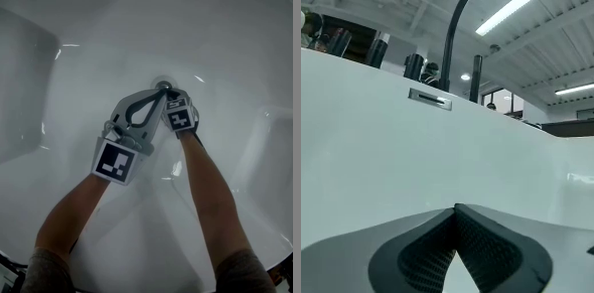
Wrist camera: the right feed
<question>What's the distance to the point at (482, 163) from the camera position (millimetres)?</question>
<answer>404 mm</answer>
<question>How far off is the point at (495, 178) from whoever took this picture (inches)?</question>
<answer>16.7 in</answer>
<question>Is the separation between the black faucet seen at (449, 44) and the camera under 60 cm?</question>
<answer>yes</answer>
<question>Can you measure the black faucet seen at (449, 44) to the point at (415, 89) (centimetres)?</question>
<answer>22.0 cm</answer>
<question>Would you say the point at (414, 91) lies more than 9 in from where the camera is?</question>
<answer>yes</answer>
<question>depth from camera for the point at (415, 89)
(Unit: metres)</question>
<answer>0.325 m</answer>
